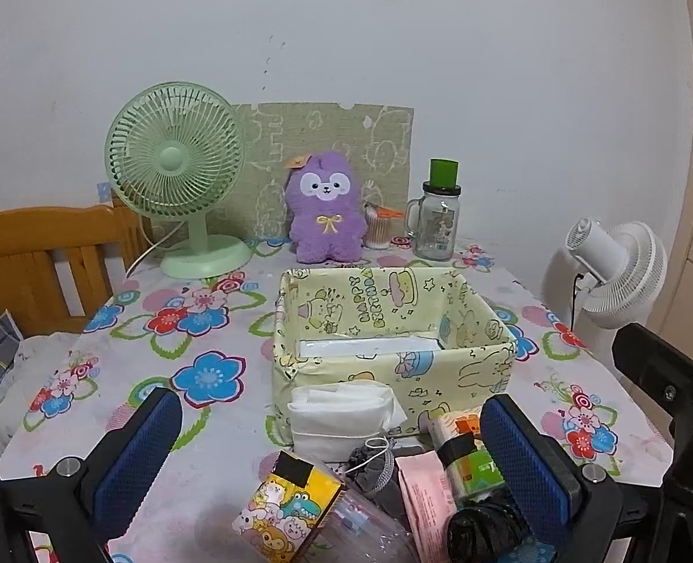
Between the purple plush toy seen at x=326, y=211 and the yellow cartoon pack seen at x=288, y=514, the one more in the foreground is the yellow cartoon pack.
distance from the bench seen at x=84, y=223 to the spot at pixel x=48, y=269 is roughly 7in
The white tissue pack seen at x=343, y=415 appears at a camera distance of 9in.
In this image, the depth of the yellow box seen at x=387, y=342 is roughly 16in.
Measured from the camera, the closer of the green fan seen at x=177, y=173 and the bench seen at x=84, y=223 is the green fan.
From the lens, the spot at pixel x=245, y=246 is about 26in away.
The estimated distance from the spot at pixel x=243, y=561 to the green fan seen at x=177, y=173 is 18in.
